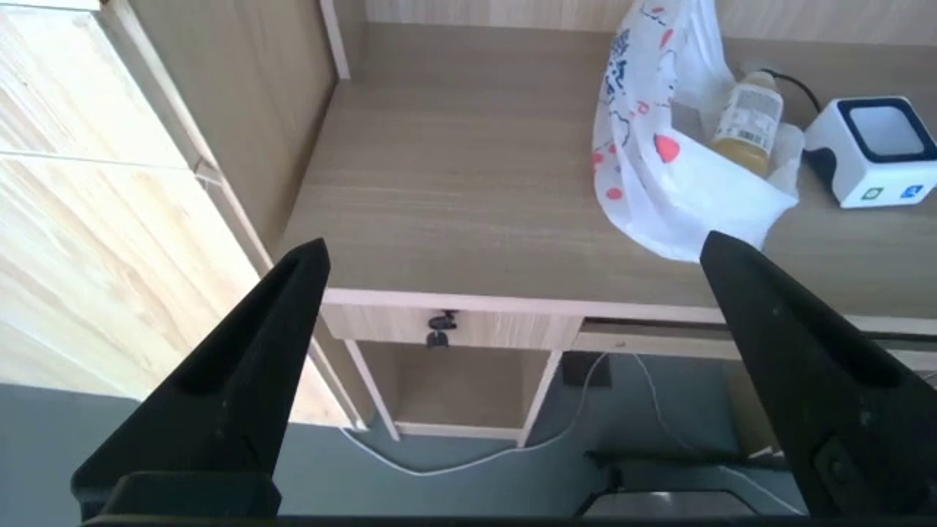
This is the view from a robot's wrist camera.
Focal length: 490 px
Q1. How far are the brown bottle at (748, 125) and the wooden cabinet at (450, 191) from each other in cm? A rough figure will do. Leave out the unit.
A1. 34

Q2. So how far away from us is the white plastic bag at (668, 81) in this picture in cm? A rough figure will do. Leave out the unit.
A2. 46

